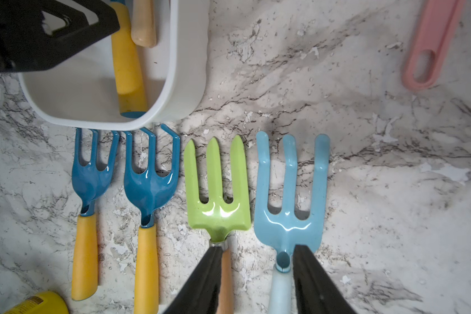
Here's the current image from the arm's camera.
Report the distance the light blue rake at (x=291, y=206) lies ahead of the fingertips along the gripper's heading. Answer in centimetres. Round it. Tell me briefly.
Approximately 7 cm.
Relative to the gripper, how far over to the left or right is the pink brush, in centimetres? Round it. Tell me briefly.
About 13 cm to the right, I think.
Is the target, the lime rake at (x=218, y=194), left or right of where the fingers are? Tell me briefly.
left
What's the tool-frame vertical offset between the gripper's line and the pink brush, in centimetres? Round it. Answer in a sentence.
Shift 9 cm up to line up.
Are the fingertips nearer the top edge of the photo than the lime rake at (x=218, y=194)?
No.
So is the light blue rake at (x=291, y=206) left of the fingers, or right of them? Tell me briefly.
Right, that's it.
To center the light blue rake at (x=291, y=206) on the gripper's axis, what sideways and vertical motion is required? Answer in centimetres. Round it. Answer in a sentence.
Move 3 cm to the right and 3 cm down.
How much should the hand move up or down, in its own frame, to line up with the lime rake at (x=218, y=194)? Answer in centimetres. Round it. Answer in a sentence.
The gripper's vertical error to the lime rake at (x=218, y=194), expressed in its own frame, is 3 cm down.
